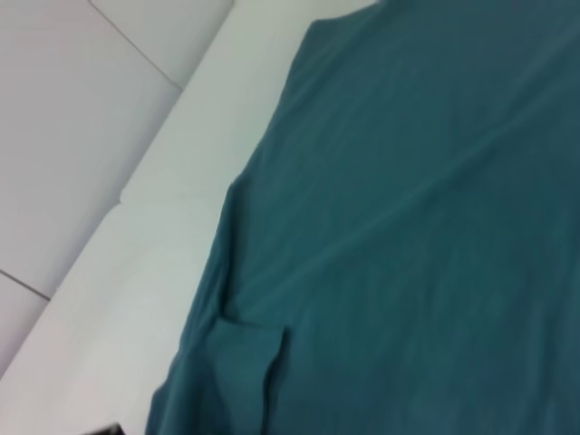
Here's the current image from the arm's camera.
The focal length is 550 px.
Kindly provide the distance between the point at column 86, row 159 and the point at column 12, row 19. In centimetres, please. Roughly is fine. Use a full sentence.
The distance of the point at column 86, row 159 from the point at column 12, row 19 is about 20cm.

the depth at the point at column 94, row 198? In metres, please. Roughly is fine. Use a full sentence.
The estimated depth of the point at column 94, row 198 from the camera is 0.80m.

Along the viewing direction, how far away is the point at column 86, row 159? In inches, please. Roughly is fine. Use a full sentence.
In camera coordinates, the point at column 86, row 159 has a depth of 31in.

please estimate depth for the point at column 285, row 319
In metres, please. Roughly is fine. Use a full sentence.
In this image, the depth of the point at column 285, row 319 is roughly 0.42m.

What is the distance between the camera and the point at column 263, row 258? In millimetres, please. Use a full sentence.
Measured from the camera, the point at column 263, row 258 is 480mm away.

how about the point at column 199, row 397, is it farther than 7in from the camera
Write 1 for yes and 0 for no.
1

